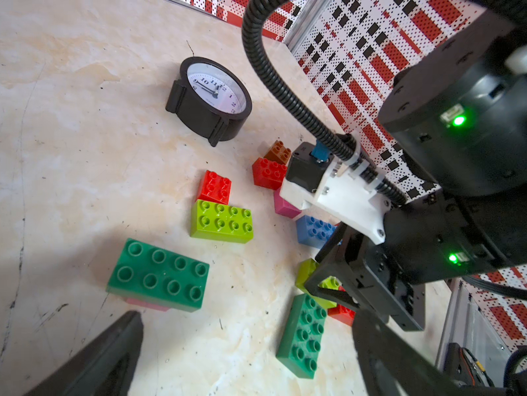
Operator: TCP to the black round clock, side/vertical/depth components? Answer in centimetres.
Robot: left: 4.1, then up: 6.2, then forward: 26.5
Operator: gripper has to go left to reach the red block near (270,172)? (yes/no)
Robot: no
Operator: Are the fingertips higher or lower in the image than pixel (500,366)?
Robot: higher
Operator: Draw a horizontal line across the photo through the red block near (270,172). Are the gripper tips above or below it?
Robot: below
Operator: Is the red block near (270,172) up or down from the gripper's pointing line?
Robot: down
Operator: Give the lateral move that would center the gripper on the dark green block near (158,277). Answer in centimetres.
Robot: left: 6.1
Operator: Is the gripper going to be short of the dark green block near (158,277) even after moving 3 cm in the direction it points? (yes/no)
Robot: yes
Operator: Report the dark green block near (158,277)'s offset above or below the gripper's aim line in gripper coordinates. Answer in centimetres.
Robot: down: 2.9
